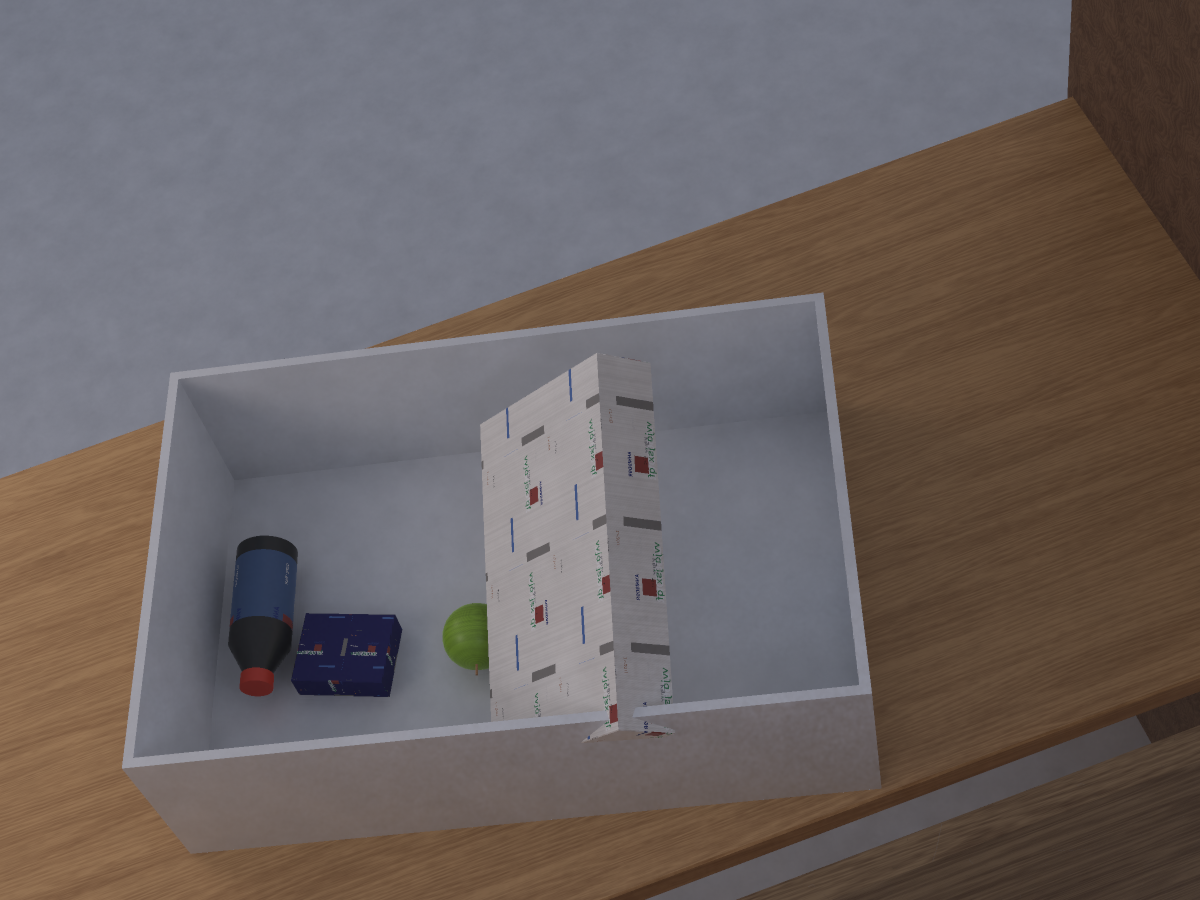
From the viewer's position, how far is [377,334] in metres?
3.259

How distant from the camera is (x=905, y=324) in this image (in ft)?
6.334

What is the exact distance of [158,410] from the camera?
3240mm

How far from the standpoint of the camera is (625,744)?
5.180 feet

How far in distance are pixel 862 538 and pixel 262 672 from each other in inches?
21.79

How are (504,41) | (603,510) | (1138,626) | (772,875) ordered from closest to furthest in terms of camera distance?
(603,510) < (1138,626) < (772,875) < (504,41)

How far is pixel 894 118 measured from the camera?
10.990 feet

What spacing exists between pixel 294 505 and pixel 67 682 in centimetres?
26.8

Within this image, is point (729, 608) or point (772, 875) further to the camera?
point (772, 875)

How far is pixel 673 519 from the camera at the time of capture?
6.039ft

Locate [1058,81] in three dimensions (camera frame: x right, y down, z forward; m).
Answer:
(0.773, -0.621, 3.339)

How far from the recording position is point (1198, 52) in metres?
1.724

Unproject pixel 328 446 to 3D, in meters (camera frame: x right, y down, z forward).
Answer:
(-0.261, -0.003, 1.907)

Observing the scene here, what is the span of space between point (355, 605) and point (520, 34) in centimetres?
199.0

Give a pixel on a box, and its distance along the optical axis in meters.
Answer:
(577, 551), 1.615 meters

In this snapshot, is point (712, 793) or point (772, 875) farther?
point (772, 875)

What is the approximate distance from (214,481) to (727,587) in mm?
500

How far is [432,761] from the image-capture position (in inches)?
62.75
